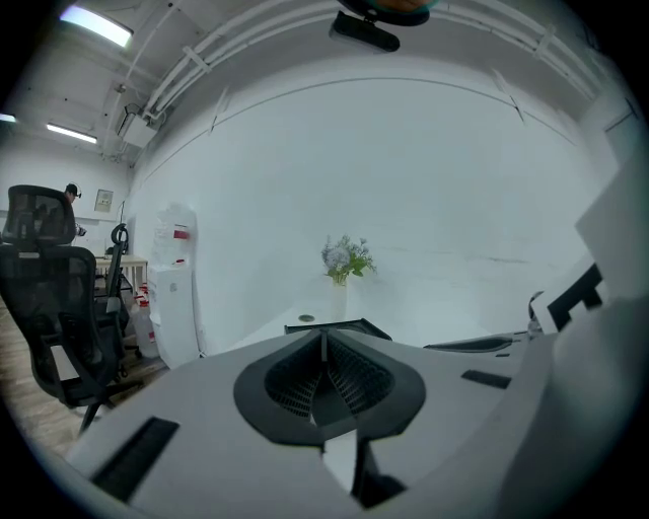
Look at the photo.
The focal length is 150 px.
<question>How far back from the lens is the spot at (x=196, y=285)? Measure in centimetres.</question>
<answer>Roughly 96.9 cm.</answer>
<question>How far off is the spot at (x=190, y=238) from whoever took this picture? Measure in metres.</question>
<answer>Estimated at 0.959 m.</answer>
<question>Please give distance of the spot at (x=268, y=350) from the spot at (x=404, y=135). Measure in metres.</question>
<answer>The distance is about 0.906 m.</answer>
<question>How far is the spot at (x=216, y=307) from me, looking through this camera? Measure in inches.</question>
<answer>Its depth is about 35.3 in.</answer>
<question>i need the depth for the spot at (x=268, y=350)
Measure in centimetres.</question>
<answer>Looks like 7.6 cm.</answer>
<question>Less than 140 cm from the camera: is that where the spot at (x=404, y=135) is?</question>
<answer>yes</answer>
